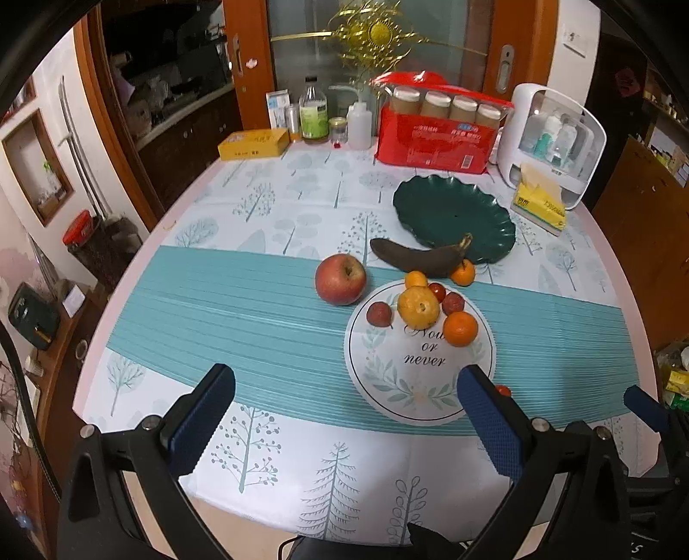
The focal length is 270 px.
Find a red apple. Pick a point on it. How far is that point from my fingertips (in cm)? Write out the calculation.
Where the fingertips would meet: at (342, 360), depth: about 13.1 cm
Red apple: at (340, 279), depth: about 32.0 cm
Ahead = object depth - fingertip depth = 32.0 - 13.1 = 18.9 cm
Right of the fingertips: about -0.2 cm
Down from the fingertips: about -5.0 cm
Straight-line distance = sqrt(ahead^2 + right^2 + down^2) = sqrt(18.9^2 + (-0.2)^2 + (-5.0)^2) = 19.6 cm
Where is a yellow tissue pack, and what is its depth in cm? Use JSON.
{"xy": [541, 203], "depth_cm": 43.6}
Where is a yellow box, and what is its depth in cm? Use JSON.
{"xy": [253, 144], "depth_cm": 59.0}
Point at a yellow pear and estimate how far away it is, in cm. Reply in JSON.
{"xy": [419, 307], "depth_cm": 30.5}
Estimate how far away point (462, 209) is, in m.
0.479
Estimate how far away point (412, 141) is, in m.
0.509
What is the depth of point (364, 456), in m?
0.248
